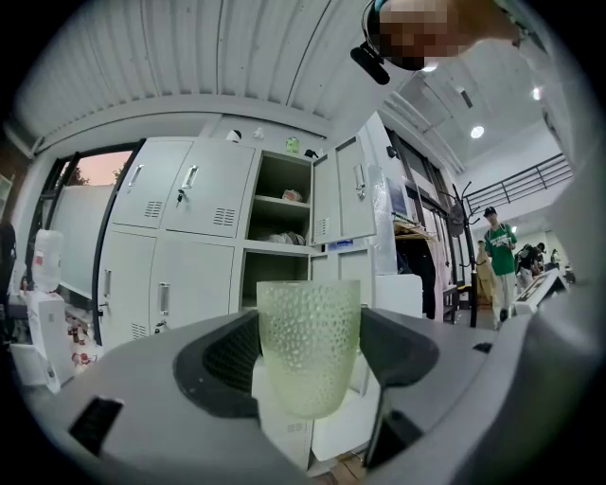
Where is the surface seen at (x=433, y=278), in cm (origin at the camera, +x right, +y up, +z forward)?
(112.5, -31.9, 98.3)

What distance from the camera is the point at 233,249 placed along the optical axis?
0.448 meters

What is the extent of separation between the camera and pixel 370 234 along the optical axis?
37.6 cm

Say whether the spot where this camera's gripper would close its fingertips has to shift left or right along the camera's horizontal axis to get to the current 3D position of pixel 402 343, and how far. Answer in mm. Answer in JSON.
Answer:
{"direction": "right", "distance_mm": 32}

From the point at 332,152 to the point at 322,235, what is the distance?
370mm

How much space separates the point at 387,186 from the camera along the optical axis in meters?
1.555

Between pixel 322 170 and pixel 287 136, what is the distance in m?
0.954

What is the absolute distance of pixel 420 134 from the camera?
10.029 feet

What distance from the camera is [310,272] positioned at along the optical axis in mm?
521

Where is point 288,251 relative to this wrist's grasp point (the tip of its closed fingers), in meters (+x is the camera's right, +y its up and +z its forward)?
(-0.067, 0.018, 0.403)

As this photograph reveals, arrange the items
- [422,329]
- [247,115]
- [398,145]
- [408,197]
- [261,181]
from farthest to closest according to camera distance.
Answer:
[398,145] → [408,197] → [247,115] → [261,181] → [422,329]

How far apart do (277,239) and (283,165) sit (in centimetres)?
36.6

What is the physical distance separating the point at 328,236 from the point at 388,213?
19.05 inches

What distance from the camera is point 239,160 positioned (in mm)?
518

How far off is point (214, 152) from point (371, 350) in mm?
740

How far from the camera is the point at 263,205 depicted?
2.032ft

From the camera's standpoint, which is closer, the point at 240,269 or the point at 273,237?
the point at 240,269

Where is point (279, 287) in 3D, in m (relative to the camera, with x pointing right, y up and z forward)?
(-0.014, -0.025, 0.075)

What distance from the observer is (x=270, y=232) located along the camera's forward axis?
82.5 cm

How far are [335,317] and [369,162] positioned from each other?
1959 mm

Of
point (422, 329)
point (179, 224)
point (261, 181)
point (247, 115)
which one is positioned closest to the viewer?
point (422, 329)

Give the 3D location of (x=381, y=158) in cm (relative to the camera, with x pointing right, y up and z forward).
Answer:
(105.6, 115.0, 167.8)

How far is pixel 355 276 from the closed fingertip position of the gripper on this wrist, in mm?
303

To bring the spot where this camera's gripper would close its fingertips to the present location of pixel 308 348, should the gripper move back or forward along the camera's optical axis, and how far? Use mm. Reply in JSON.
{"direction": "back", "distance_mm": 43}

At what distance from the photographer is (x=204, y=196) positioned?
444mm

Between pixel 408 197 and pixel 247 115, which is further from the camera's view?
pixel 408 197
